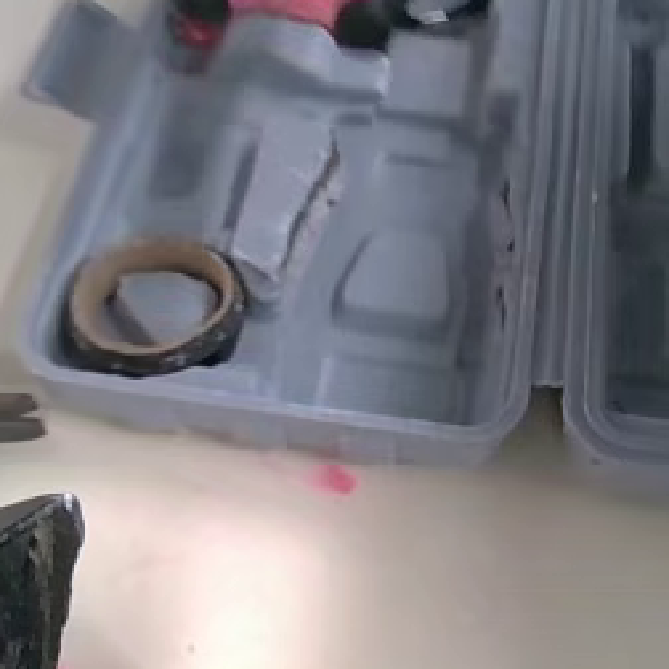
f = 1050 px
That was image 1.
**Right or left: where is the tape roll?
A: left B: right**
A

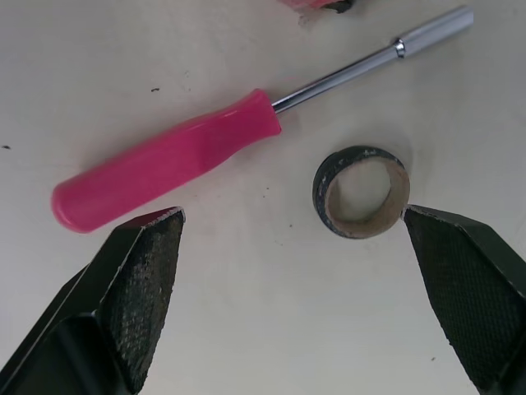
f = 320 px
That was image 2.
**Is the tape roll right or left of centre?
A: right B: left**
A

